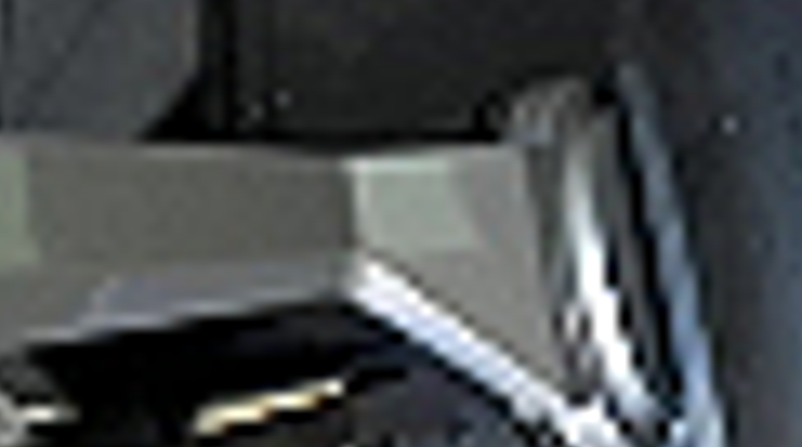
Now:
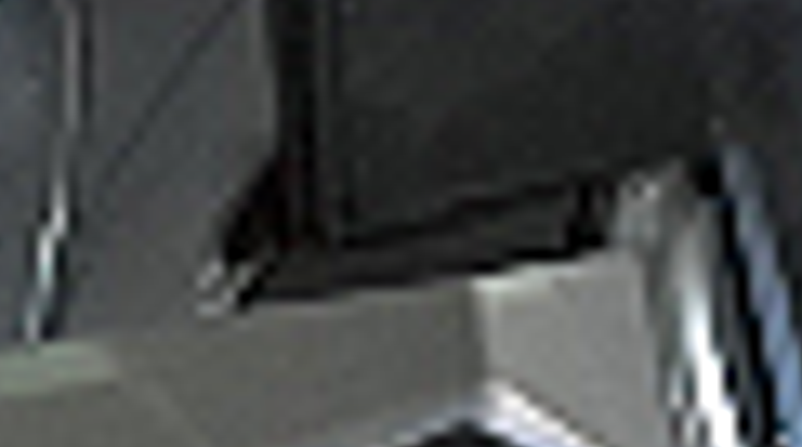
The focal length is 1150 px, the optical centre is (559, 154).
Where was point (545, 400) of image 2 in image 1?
[419, 282]
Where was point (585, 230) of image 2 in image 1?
[480, 129]
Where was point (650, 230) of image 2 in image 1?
[542, 130]
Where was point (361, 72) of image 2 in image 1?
[284, 3]
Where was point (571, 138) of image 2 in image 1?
[487, 66]
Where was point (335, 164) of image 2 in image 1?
[256, 92]
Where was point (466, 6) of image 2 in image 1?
out of view
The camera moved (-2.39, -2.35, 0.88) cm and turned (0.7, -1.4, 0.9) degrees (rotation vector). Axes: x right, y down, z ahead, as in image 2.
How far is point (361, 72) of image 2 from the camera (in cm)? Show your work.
Same point in image 1: (284, 3)
Lens distortion: small
Corrected for the turn = (284, 3) rotated by (-0.7, 1.4, -0.9) degrees = (312, 22)
Disparity in y = 22 - 72 = -50 px
Pixels from centre = 22 - 154 = -132 px
Depth = (focal length * move down - pixels from centre * move ahead) / disparity = (1150 * (-2.35) - (-132) * 0.88) / (-50) = (-2702.5 - (-116.16)) / (-50) = -2586.34 / (-50) = 51.7 cm
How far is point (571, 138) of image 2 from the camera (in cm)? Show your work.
Same point in image 1: (487, 66)
Lens distortion: small
Corrected for the turn = (487, 66) rotated by (-0.7, 1.4, -0.9) degrees = (514, 81)
Disparity in x = 514 - 571 = -57 px
Pixels from centre = 514 - 559 = -45 px
Depth = (focal length * move right - pixels from centre * move ahead) / disparity = (1150 * (-2.39) - (-45) * 0.88) / (-57) = (-2748.5 - (-39.6)) / (-57) = -2708.9 / (-57) = 47.5 cm
